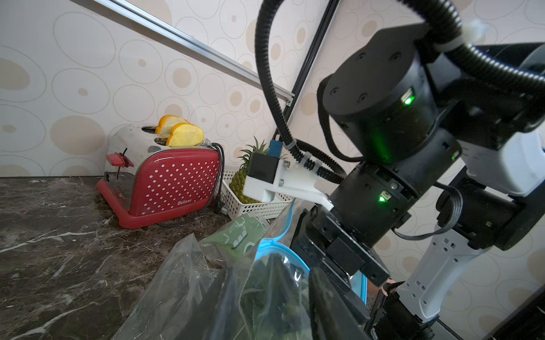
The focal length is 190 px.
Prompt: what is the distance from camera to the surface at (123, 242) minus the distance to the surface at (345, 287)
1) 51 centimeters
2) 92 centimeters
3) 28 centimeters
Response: 3

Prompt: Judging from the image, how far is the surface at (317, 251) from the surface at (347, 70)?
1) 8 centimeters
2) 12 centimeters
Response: 2

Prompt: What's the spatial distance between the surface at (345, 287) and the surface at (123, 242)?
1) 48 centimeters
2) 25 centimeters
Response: 1

